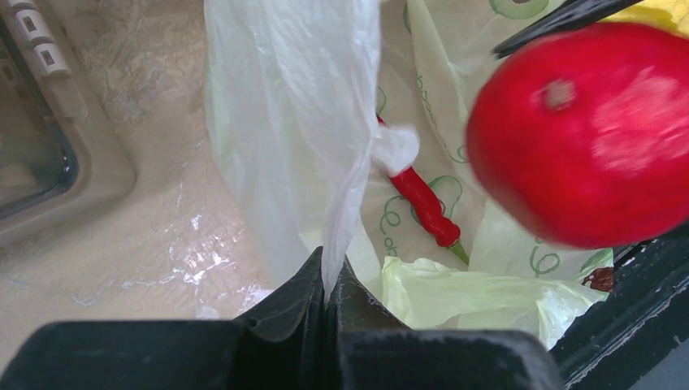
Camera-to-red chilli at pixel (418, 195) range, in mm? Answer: approx. 318mm
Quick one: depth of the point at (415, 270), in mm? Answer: approx. 210mm
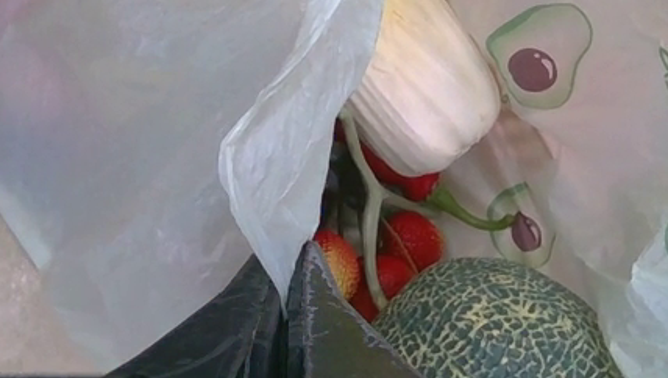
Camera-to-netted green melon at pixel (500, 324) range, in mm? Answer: approx. 264mm
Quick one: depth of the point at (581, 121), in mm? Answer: approx. 286mm
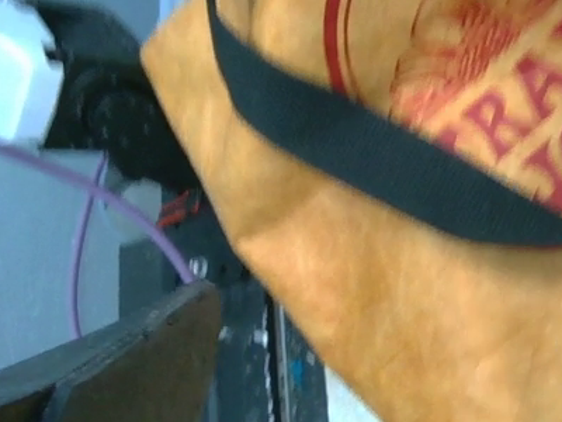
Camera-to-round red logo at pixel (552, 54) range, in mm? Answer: approx. 202mm
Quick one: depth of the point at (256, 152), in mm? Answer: approx. 261mm
